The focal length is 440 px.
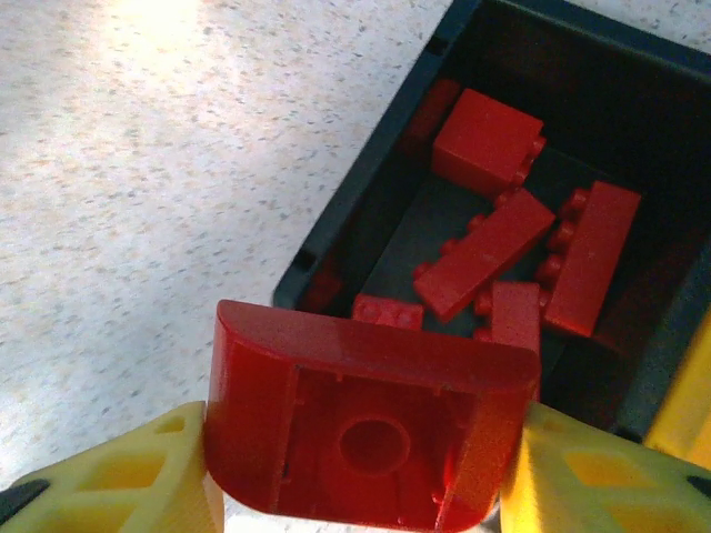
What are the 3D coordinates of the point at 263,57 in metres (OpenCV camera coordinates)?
(-0.055, -0.126, 0.255)

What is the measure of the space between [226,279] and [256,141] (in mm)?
80

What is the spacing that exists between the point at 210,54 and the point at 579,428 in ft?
0.900

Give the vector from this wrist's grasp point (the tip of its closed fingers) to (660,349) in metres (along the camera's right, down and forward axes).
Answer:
(0.089, -0.011, 0.035)

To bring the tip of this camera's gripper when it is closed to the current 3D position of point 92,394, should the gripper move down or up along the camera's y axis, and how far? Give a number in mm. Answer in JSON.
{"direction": "down", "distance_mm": 33}

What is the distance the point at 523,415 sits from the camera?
7.6 cm

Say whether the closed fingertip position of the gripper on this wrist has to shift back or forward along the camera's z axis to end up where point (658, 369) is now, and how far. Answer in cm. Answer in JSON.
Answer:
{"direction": "forward", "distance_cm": 3.4}

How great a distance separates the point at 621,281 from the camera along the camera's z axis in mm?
177

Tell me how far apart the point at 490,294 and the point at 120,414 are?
0.202 metres

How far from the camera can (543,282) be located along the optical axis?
0.194m

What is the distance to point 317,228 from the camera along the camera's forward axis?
15.0cm

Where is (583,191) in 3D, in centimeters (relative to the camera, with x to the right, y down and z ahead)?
(9.8, -3.4, 18.7)

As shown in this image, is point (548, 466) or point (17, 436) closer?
point (548, 466)

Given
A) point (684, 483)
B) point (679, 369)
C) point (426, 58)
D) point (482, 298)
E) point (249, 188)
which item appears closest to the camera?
point (684, 483)

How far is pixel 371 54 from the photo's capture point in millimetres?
245

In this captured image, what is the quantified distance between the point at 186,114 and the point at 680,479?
273 mm

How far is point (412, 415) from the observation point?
7.5 centimetres

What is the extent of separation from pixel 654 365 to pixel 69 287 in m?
0.283

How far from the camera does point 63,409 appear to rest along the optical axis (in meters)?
0.237

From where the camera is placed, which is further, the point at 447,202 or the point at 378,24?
the point at 378,24

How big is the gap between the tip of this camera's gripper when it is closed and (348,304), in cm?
12.4

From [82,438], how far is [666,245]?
289mm

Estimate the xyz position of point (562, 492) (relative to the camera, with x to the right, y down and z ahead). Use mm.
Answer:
(30, 32, 63)

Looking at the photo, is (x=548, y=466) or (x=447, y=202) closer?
(x=548, y=466)

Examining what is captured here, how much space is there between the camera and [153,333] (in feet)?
0.777

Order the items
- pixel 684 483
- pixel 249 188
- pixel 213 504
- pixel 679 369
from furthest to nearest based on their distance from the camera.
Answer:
1. pixel 249 188
2. pixel 679 369
3. pixel 213 504
4. pixel 684 483

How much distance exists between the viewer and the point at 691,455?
0.121 m
